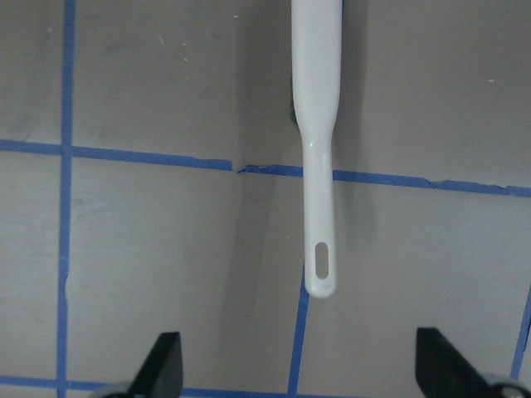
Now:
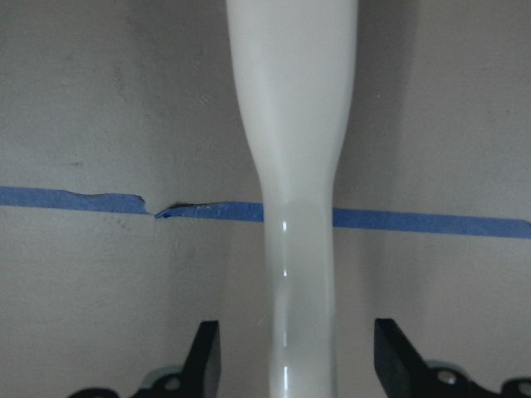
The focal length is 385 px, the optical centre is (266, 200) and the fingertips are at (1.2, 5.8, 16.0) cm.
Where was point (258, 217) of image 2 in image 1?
[290, 173]
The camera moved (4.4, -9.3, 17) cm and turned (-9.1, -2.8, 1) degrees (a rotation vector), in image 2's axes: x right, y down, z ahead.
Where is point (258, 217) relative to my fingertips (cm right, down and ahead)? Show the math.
Match in image 1: (290, 173)
Lens distortion: small
Without the rotation = (290, 173) rotated by (9.1, 2.8, -1) degrees = (309, 109)
Disparity in y = 109 - 217 = -108 px
Pixels from centre = 109 - 200 = -91 px
Depth = (focal length * move down - pixels from centre * move ahead) / disparity = (385 * (-9.3) - (-91) * 17) / (-108) = (-3580.5 - (-1547)) / (-108) = -2033.5 / (-108) = 18.8 cm
Right of the camera = (x - centre x) * depth / focal length = (258 - 266) * 18.8 / 385 = -0.4 cm
Down from the camera = (y - centre y) * depth / focal length = (217 - 200) * 18.8 / 385 = 0.8 cm
From the fingertips = (right, down, depth) - fingertips = (-0.4, 0.8, 18.8) - (1.2, 5.8, 16.0) = (-1.6, -5.0, 2.8) cm
Is that point where the fingertips would close? no
